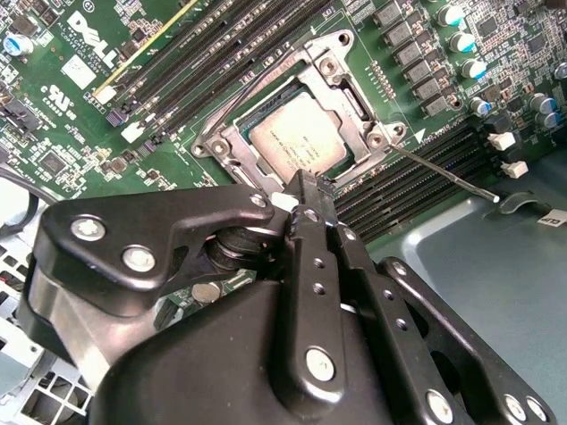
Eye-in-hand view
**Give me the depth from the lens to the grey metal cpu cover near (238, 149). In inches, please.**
7.5 in

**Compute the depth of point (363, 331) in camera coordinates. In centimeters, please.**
8.6 cm

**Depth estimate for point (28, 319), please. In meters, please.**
0.076 m

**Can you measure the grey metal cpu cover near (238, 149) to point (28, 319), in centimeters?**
13.1 cm

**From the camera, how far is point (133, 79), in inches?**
6.8 in

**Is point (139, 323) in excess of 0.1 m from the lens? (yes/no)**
no

